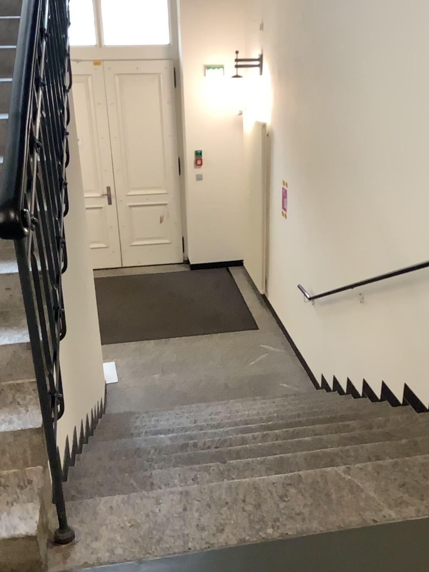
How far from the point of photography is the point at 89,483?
237 cm

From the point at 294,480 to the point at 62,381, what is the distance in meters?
1.74

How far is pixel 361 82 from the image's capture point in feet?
13.1

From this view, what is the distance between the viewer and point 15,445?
2.00 meters

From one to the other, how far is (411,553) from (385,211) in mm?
2396

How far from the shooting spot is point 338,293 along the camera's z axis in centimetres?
474

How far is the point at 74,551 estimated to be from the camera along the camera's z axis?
1890mm

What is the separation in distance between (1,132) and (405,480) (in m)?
2.54

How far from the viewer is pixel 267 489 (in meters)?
2.13

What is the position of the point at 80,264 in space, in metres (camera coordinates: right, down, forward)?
(-0.87, -0.14, 4.07)

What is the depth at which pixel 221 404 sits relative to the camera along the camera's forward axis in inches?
172

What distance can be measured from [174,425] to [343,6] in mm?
3009

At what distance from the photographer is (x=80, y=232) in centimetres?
420

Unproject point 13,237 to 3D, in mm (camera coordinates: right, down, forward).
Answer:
(-538, -128, 1686)

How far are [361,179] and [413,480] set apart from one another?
8.08ft

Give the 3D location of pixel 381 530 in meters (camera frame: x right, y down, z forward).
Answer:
(0.53, 0.77, 1.94)

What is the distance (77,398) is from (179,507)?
1.51 m

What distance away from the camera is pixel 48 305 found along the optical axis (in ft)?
5.39
